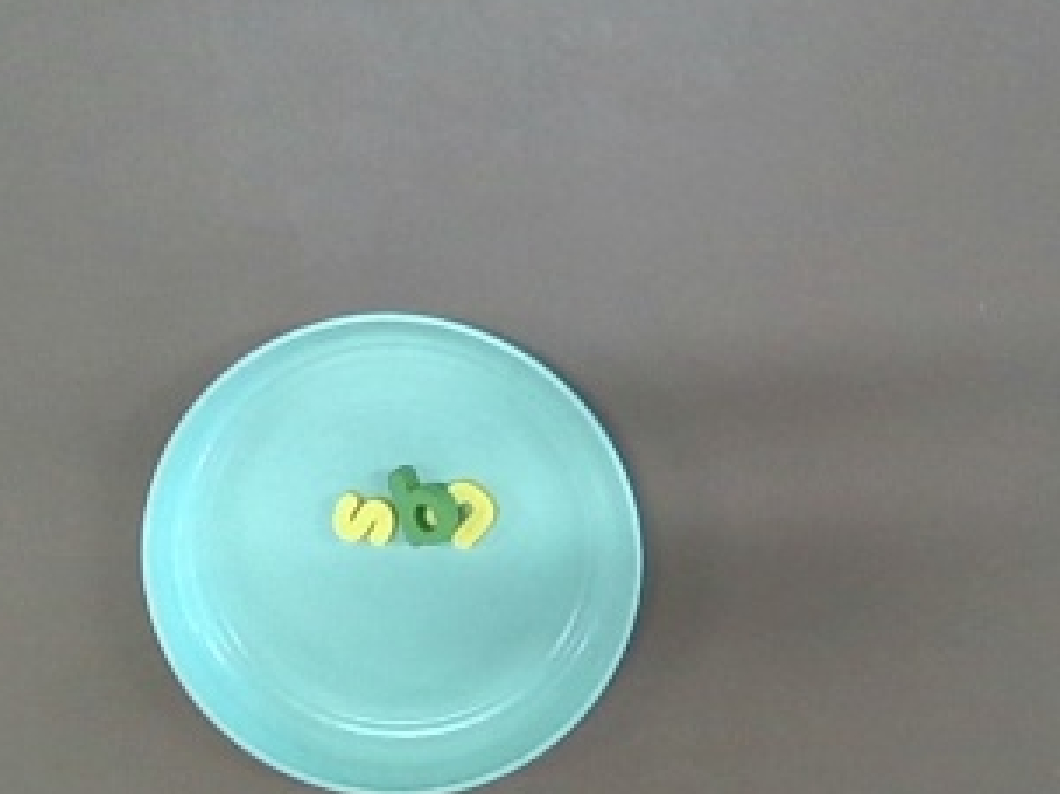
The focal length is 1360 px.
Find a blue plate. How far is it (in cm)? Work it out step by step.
Pixel: (393, 547)
Edges: (145, 556), (641, 556)
Apparent span = 641 - 145 = 496 px
Actual span: about 19.8 cm
Distance from the camera = focal length * actual span / apparent span = 1360 * 19.8 / 496 = 54.3 cm
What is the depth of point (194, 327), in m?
0.551
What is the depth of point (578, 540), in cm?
55.0
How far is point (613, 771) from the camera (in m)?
0.571
